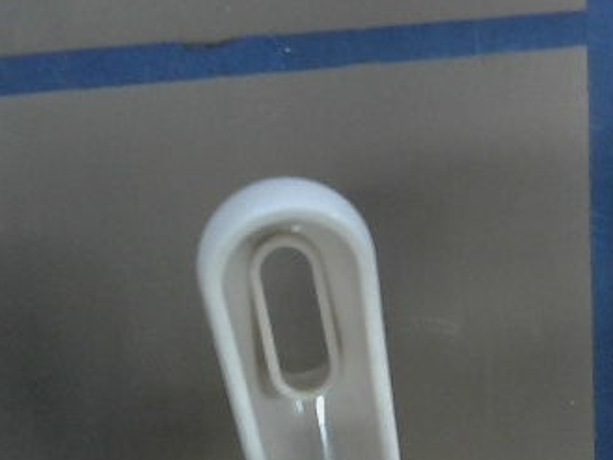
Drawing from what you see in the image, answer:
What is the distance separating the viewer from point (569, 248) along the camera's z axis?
0.818 feet

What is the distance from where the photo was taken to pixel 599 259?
251mm

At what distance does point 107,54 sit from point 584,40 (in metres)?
0.130

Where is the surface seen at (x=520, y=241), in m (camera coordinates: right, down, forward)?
(0.062, 0.003, 0.248)

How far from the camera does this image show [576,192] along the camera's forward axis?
0.812ft

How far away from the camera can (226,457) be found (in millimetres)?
248

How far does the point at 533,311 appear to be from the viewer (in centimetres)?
25.1

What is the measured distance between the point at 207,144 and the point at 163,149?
1.2cm

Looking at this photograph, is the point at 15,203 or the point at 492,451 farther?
the point at 492,451

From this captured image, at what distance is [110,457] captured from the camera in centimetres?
24.4

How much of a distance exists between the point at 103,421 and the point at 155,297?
0.039m

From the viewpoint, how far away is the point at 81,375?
0.241 m

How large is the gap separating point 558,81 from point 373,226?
6.6 centimetres

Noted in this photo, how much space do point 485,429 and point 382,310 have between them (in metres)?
0.049

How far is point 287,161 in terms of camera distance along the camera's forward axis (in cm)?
23.9

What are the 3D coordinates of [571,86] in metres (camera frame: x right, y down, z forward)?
(0.075, -0.041, 0.244)

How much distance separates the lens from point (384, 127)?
0.788 ft

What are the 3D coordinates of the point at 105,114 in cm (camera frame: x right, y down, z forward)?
(-5.3, -3.0, 23.3)

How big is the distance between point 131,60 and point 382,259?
0.086 m

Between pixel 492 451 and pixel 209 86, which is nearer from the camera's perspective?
pixel 209 86
